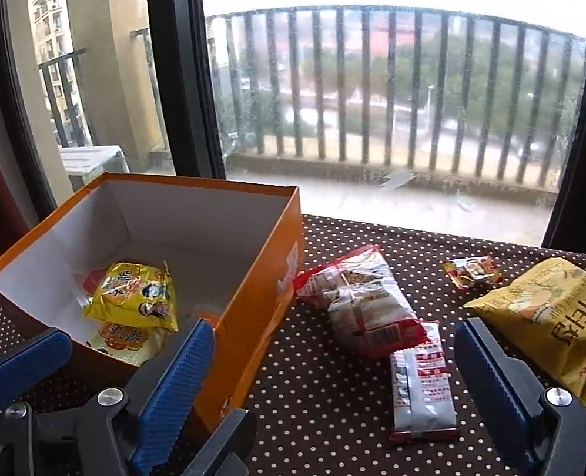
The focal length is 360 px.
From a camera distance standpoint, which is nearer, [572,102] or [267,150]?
[572,102]

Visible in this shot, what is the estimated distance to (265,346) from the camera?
0.33 metres

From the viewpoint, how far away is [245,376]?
293 millimetres

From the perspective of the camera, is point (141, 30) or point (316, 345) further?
point (141, 30)

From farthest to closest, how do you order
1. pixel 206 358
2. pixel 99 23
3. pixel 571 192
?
pixel 99 23 → pixel 571 192 → pixel 206 358

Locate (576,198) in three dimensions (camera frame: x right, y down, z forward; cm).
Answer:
(50.2, -6.8, 49.8)

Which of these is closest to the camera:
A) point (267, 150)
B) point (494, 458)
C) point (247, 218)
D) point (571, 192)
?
point (494, 458)

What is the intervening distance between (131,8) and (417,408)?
263.2 cm

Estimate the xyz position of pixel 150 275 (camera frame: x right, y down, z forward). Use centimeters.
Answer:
(-15.5, 4.1, 37.1)

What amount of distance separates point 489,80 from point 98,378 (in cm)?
66.9

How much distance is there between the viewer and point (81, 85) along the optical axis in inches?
85.84

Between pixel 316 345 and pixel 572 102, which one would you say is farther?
pixel 572 102

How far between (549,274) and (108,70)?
2599 millimetres

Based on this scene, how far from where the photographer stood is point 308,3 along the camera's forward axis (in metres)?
0.53

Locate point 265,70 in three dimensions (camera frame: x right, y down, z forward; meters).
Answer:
(-0.058, -0.316, 0.638)

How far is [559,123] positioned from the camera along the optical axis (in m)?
0.48

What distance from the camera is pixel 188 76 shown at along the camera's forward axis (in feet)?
2.08

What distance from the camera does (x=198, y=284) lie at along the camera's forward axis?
1.387ft

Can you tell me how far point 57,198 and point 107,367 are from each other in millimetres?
1279

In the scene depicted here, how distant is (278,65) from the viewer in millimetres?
623

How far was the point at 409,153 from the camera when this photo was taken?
64.2 centimetres

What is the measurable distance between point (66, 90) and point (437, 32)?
258.8 centimetres

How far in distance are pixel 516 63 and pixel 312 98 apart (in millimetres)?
378
